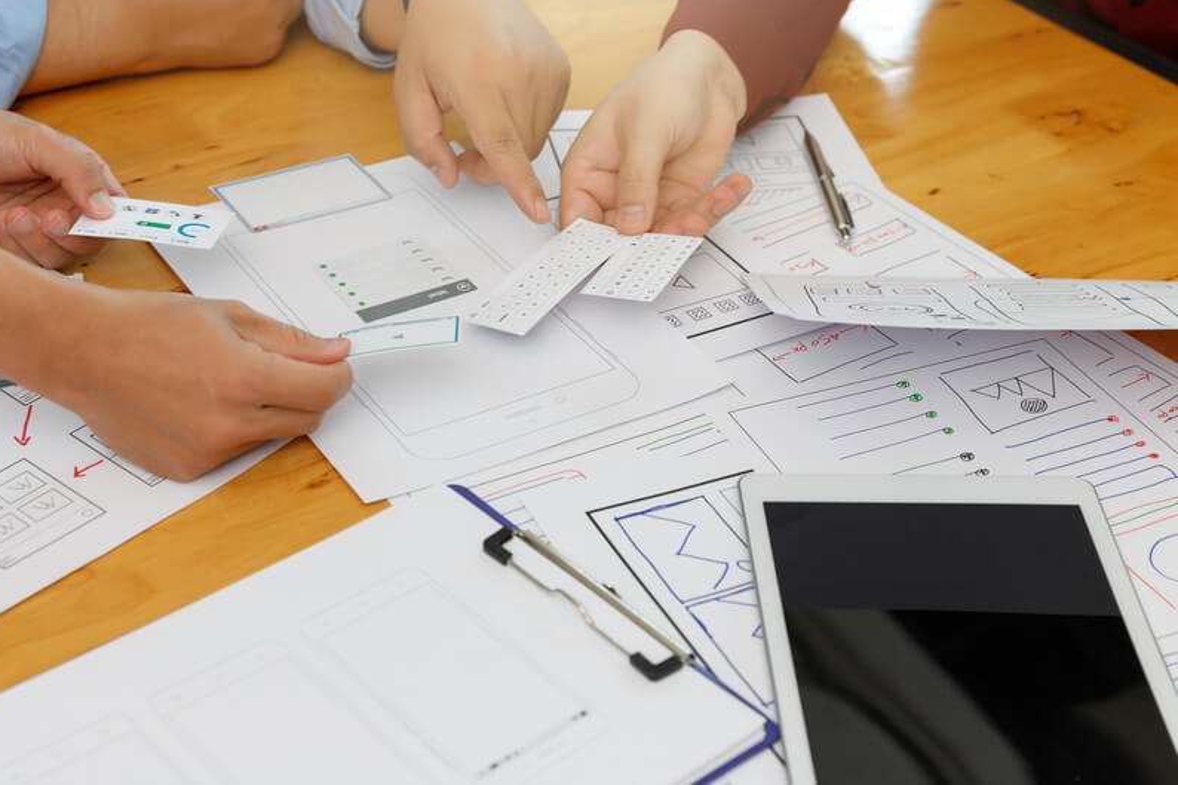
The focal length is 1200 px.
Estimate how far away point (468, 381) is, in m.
0.745
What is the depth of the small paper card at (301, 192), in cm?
89.9
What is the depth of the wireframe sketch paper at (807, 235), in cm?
84.8
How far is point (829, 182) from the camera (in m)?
0.890
